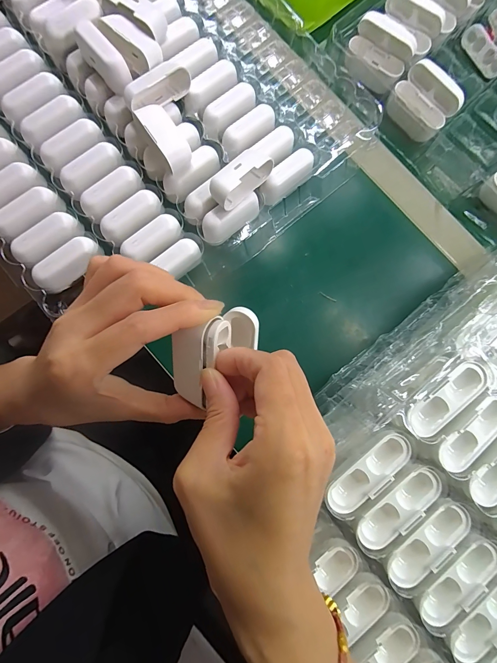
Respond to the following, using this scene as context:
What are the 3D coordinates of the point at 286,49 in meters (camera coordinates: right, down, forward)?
(0.042, -0.315, 0.338)

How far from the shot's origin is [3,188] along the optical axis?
27.8 cm

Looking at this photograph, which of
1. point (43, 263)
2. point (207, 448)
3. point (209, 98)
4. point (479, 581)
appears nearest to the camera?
point (207, 448)

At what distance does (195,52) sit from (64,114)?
14.4 cm

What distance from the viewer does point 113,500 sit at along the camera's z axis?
32.7cm

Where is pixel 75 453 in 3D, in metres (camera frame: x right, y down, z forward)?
(-0.200, 0.141, 0.350)

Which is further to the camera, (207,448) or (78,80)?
(78,80)

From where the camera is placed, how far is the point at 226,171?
274mm

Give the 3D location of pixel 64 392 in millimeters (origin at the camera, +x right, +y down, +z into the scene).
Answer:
(-100, 33, 165)

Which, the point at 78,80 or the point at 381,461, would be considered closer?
the point at 381,461

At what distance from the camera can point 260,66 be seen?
336 millimetres

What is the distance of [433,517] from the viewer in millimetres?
202

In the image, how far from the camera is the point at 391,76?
1.073 ft

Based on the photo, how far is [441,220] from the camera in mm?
344

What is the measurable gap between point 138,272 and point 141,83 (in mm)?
229

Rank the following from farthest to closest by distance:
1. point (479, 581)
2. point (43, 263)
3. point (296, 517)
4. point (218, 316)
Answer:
point (43, 263), point (479, 581), point (218, 316), point (296, 517)

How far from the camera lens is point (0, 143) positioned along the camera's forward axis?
284 millimetres

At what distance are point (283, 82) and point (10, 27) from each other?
0.278m

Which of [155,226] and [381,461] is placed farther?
[155,226]

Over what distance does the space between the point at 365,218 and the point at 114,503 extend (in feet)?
1.409

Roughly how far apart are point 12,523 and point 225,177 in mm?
324

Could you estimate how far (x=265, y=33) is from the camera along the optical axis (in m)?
0.339

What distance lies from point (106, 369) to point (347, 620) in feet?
0.732
